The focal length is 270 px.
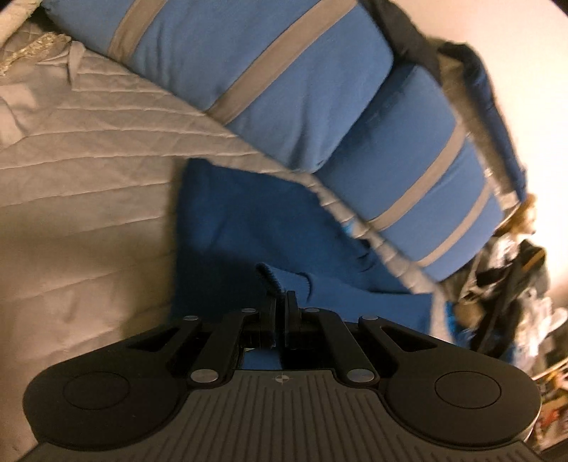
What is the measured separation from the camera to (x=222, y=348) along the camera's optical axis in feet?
0.239

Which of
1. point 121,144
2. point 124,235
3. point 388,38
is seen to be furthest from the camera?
point 388,38

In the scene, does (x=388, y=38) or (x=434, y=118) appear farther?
(x=434, y=118)

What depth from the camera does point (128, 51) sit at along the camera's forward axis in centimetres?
25.4

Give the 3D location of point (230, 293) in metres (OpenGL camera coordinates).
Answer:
(-0.044, -0.050, -0.228)

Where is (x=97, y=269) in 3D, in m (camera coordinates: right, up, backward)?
(-0.138, -0.024, -0.165)

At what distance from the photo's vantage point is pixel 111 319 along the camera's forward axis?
0.505 ft

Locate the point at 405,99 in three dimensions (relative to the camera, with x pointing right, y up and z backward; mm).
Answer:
(223, 248, -394)

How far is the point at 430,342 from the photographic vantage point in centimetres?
7.1

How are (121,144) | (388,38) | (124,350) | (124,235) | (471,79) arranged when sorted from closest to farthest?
(124,350) → (124,235) → (121,144) → (388,38) → (471,79)

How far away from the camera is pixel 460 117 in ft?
1.682

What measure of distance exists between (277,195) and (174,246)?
0.165 meters

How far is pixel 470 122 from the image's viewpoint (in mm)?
513

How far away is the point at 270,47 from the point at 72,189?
0.299m

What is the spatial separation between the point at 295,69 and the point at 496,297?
0.843m

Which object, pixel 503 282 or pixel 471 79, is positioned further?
pixel 503 282

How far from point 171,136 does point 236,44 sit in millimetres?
153

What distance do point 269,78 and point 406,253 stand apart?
0.504m

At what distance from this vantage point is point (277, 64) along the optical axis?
1.032 feet

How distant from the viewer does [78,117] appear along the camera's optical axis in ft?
0.675

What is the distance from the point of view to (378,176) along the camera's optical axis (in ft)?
1.539

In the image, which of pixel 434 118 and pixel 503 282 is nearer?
pixel 434 118

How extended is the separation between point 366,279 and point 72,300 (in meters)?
0.399
